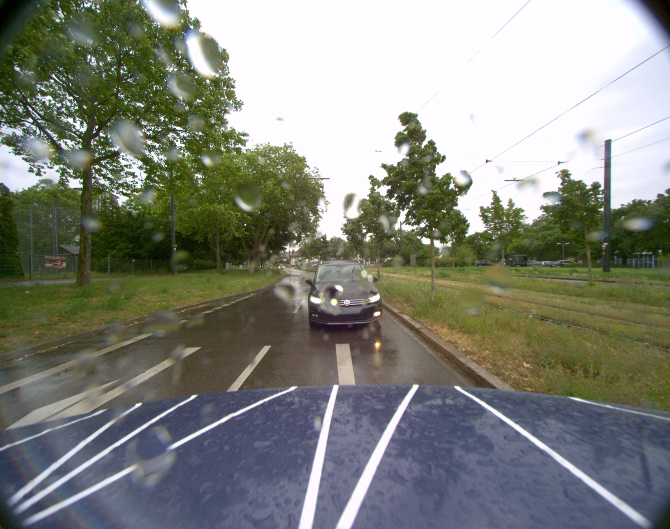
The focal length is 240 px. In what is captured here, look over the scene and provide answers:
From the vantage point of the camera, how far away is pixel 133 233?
862 inches

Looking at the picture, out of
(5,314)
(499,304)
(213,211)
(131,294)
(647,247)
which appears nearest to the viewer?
(5,314)

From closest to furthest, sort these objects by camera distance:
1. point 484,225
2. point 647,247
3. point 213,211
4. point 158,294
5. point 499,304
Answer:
point 499,304 → point 158,294 → point 484,225 → point 213,211 → point 647,247

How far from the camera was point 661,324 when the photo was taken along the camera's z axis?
5.52m

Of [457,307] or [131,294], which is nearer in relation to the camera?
[457,307]

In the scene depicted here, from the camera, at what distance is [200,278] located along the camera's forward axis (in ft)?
59.3

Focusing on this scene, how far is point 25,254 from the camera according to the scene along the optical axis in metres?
14.0

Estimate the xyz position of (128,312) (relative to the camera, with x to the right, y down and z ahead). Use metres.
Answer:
(-6.65, 1.56, 7.62)

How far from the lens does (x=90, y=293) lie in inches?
330

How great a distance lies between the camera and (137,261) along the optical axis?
22.2 metres

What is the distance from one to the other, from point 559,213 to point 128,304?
1935 centimetres

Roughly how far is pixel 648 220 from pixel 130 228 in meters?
54.8

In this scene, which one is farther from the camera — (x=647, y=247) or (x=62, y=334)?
(x=647, y=247)

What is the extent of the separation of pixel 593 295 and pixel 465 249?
33.6m

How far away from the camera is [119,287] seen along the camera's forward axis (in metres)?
11.6

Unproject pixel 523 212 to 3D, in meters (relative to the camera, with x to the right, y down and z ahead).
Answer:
(13.04, -3.58, 16.33)

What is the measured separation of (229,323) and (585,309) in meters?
11.0

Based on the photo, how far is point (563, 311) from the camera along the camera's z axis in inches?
284

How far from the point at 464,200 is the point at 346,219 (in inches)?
594

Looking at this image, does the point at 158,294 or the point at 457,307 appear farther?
the point at 158,294

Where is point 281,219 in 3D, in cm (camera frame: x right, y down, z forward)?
(-684, -569, 3041)

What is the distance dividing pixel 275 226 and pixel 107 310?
85.8 ft

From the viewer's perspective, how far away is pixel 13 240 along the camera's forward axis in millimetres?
13842
